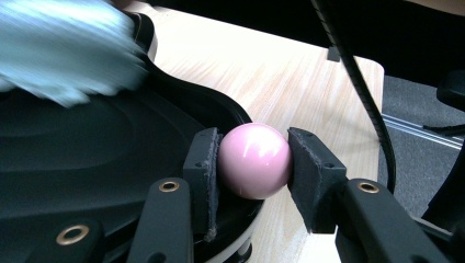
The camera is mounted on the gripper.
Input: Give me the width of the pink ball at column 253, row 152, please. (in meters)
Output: 0.029 meters.
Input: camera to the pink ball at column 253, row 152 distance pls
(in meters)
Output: 0.091 meters.
